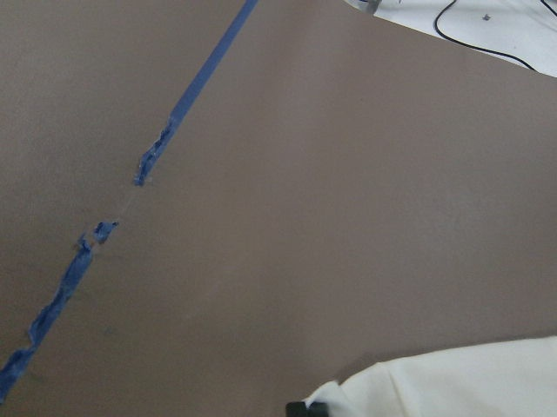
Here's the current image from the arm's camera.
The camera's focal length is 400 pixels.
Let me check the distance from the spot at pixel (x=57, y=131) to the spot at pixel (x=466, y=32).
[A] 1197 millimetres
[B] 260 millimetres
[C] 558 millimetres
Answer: [C]
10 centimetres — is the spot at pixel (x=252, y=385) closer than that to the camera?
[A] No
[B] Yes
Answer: [A]
